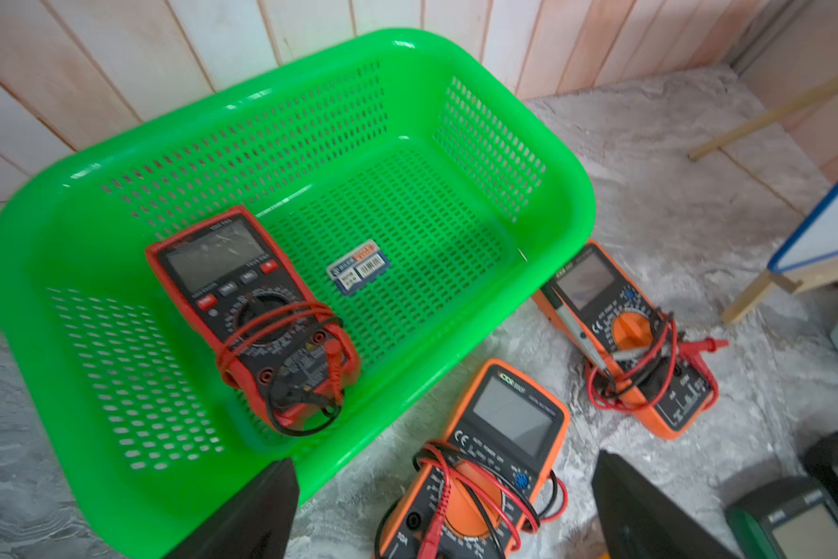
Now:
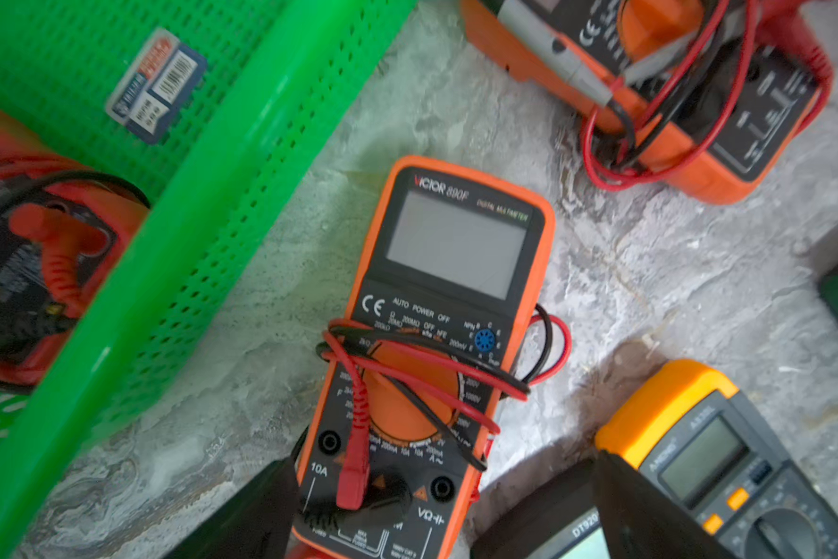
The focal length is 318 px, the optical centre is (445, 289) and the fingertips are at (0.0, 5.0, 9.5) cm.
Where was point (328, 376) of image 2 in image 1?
[422, 474]
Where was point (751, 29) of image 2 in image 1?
[674, 355]
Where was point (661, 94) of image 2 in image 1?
[631, 370]
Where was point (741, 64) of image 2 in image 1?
[669, 371]
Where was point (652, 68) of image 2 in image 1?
[627, 356]
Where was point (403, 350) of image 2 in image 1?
[477, 470]
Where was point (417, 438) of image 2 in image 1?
[469, 534]
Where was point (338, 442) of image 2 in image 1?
[419, 522]
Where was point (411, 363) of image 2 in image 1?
[480, 480]
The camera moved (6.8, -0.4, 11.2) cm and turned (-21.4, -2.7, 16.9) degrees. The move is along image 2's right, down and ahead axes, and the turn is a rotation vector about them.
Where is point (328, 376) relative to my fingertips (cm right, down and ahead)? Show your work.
In image 1: (422, 474)
Lens distortion: small
With the camera's turn undone = (422, 474) rotated by (21.4, 2.7, -16.9) degrees = (471, 337)
Parallax in x = 471 − 328 = 143 px
Pixels from centre = 471 − 445 = 26 px
Depth = (focal length × move right − pixels from centre × move ahead) ÷ parallax = (318 × 6.8 − 26 × 11.2) ÷ 143 = (2162.4 − 291.2) ÷ 143 = 1871.2 ÷ 143 = 13.1 cm
Right of the camera ≈ -4.8 cm
Down from the camera ≈ 3.4 cm
From the fingertips = (right, down, depth) − fingertips = (-4.8, 3.4, 13.1) − (0.0, 5.0, 9.5) = (-4.8, -1.6, 3.6) cm
Between the fingers? no
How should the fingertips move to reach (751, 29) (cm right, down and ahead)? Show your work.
In image 1: (674, 355)
Lens distortion: small, but non-square pixels can throw off triangulation
Depth by eye ≈ 12.1 cm
Right of the camera ≈ 11.7 cm
Down from the camera ≈ -9.3 cm
From the fingertips = (right, down, depth) − fingertips = (11.7, -9.3, 12.1) − (0.0, 5.0, 9.5) = (11.7, -14.3, 2.6) cm
Between the fingers? no
